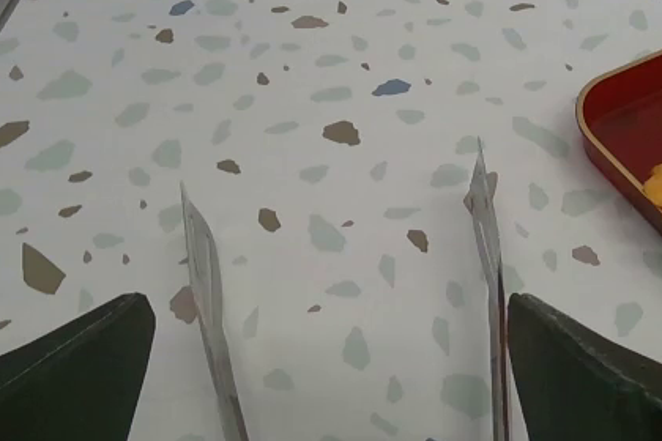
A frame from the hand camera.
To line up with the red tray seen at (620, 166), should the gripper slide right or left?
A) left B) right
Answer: B)
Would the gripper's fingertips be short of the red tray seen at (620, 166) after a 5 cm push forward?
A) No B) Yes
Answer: B)
